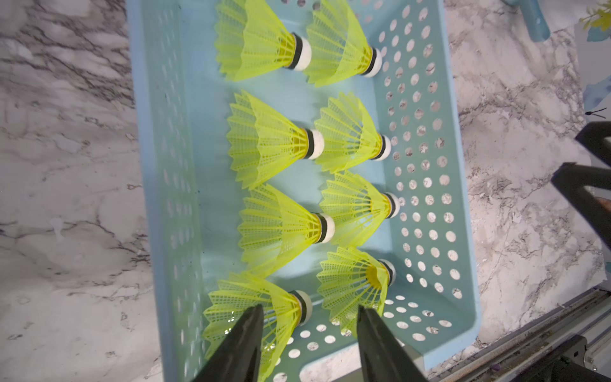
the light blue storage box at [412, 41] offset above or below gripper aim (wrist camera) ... 117 mm up
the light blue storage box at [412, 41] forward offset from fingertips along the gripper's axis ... 177 mm
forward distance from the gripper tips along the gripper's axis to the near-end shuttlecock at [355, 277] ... 82 mm
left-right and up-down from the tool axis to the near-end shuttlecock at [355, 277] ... 43 mm right and 66 mm down
